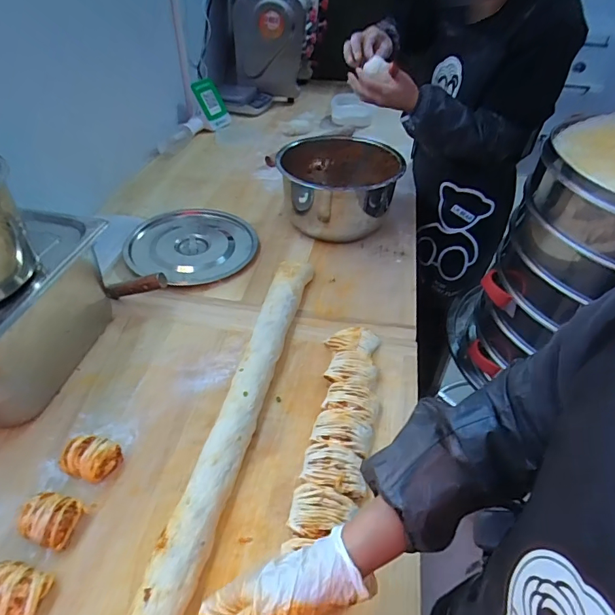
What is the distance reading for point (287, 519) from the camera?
0.56m

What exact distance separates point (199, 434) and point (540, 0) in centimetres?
91.1

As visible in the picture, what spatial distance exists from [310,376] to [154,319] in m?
0.33

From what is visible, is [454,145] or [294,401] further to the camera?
[454,145]

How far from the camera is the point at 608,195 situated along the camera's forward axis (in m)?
0.70

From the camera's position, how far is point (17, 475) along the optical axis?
1.986 feet

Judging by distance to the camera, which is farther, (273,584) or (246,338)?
(246,338)

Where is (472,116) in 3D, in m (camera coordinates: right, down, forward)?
(0.345, -0.398, 0.912)

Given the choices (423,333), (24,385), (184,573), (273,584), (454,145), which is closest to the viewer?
(273,584)

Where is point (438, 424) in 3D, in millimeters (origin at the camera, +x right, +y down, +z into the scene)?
(118, 106, 394)

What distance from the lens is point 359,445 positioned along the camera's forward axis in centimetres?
61.0

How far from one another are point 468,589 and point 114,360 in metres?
0.62

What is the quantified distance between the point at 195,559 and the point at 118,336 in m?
0.45

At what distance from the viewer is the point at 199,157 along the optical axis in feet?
5.03

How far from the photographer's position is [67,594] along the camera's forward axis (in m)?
0.49

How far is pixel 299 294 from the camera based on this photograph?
2.810 ft

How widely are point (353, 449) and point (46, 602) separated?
0.40m

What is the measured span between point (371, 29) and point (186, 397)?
927 millimetres

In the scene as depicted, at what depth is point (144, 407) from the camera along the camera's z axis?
681mm

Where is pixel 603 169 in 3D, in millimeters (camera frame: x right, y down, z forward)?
(517, -241, 763)

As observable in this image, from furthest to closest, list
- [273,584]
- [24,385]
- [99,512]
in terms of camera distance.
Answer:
[24,385], [99,512], [273,584]

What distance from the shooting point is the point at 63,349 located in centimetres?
70.2

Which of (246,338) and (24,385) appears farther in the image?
(246,338)
